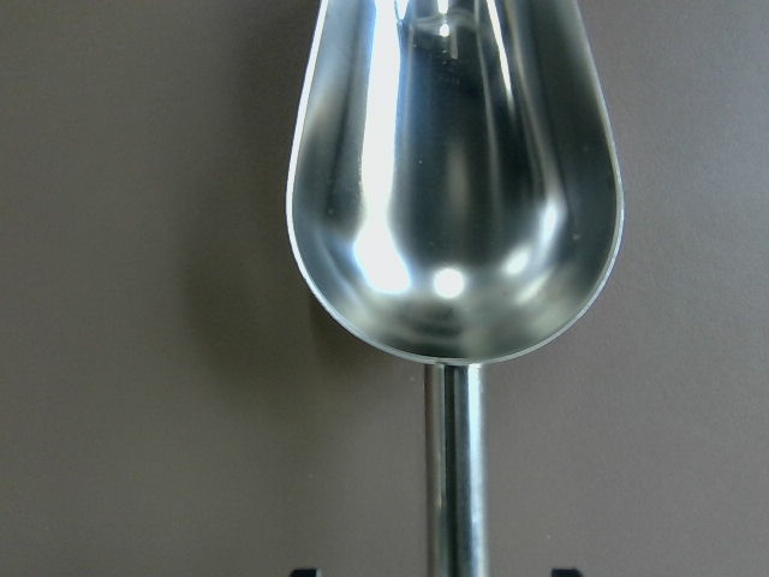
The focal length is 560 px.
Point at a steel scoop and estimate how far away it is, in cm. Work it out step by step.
Position in the image: (454, 204)
Endpoints: (311, 288), (600, 288)
Apparent span = 600 - 311 = 289 px
Real span ≈ 7.9 cm
Depth = focal length × real span / apparent span = 560 × 7.9 / 289 = 15.3 cm
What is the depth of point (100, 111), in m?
0.199
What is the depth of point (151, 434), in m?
0.207
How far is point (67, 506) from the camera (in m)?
0.210
